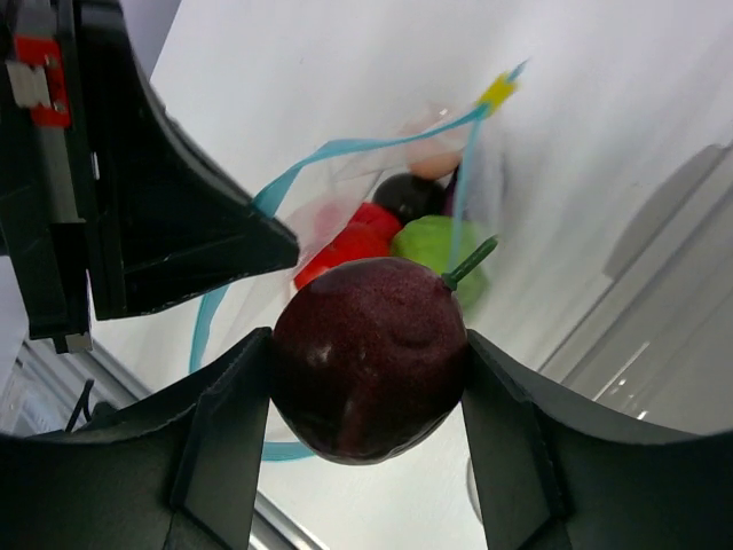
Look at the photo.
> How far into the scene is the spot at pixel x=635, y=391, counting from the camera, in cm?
The camera is 32.1 centimeters from the spot at pixel x=635, y=391.
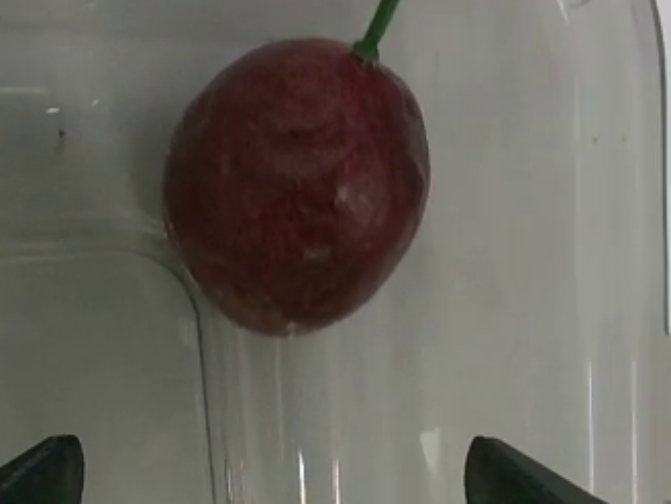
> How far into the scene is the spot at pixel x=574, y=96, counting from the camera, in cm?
The camera is 26.4 centimeters from the spot at pixel x=574, y=96.
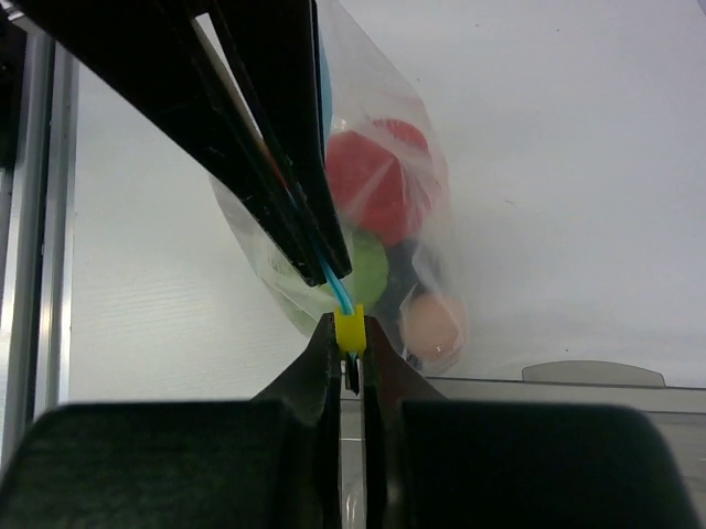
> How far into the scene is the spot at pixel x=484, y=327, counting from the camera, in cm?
The camera is 36.2 centimeters from the spot at pixel x=484, y=327.
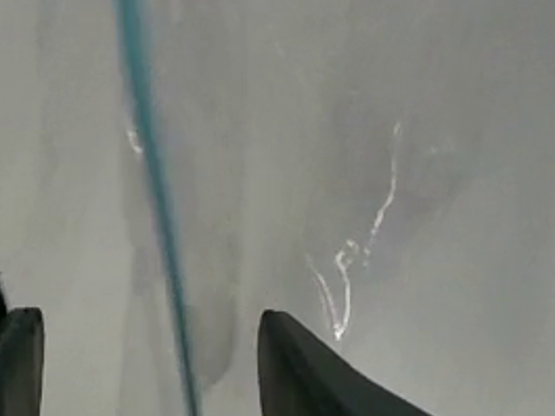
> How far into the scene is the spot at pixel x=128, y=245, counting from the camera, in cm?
The camera is 36.3 centimeters from the spot at pixel x=128, y=245.
